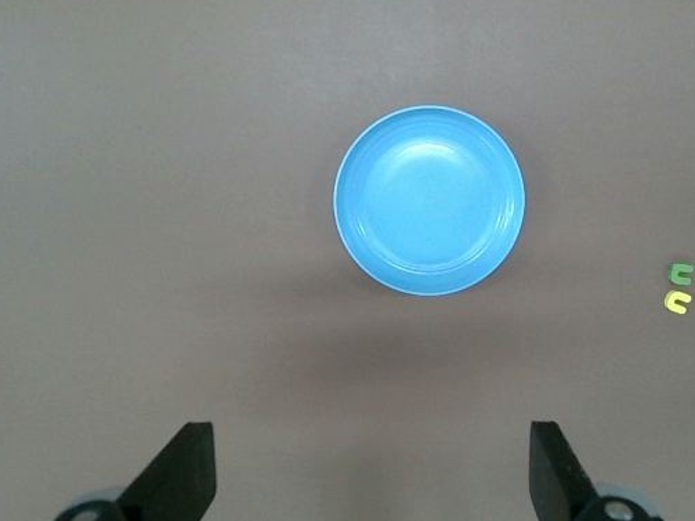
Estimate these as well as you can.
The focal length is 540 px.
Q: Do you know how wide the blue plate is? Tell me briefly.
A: To fit around the blue plate, the fingers should spread 19.6 centimeters.
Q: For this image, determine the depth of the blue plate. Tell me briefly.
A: Seen from the camera, the blue plate lies at a depth of 57.4 centimeters.
